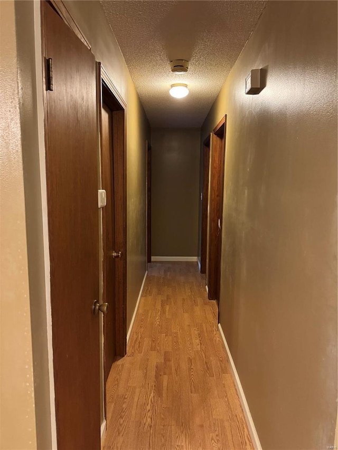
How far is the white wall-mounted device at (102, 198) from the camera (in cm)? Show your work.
Edge pixels: (101, 189), (102, 208)
True size ≈ 10.5 cm
Size in the image = sqrt((102 - 101)^2 + (208 - 189)^2) = 19 px
Focal length ≈ 300 px
Depth = focal length * true size / size in the image = 300 * 10.5 / 19 = 165.8 cm
